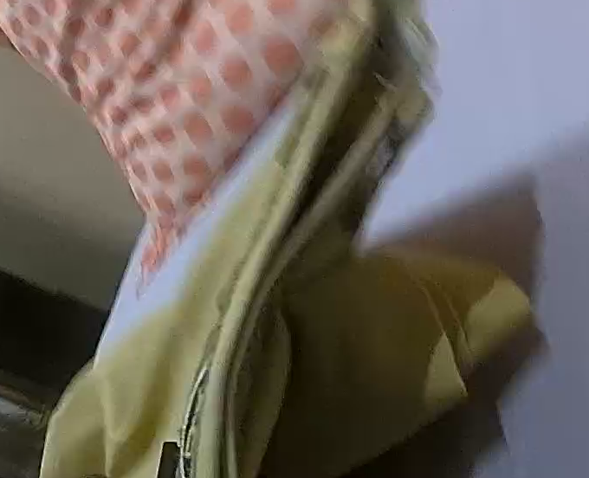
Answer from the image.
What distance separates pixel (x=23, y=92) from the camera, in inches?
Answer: It's 29.4 inches away.
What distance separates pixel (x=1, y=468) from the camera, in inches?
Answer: It's 109.5 inches away.
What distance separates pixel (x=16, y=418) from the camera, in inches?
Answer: It's 114.9 inches away.
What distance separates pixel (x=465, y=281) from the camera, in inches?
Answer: It's 4.9 inches away.
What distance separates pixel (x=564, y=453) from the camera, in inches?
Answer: It's 4.0 inches away.
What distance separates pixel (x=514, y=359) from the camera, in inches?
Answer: It's 5.1 inches away.
